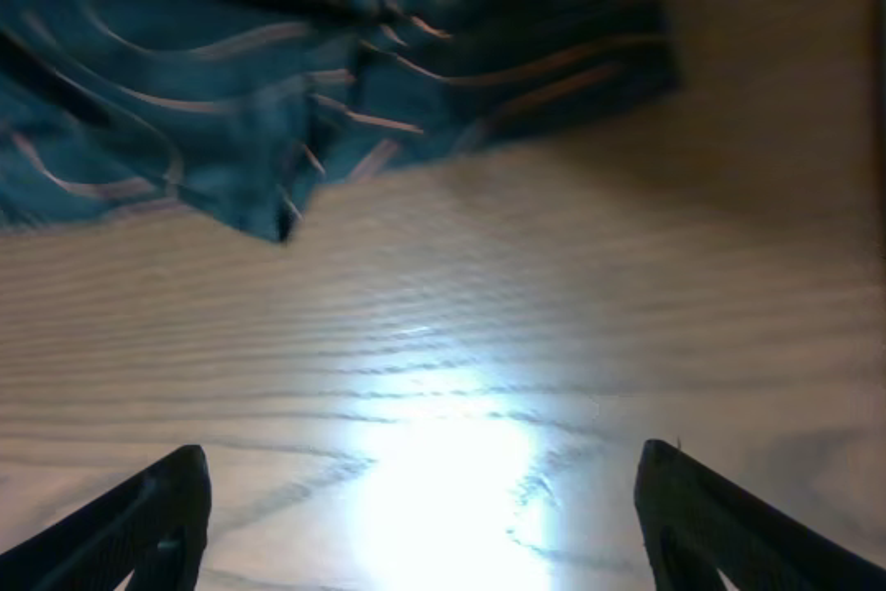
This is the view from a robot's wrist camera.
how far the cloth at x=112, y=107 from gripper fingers 19.1 centimetres
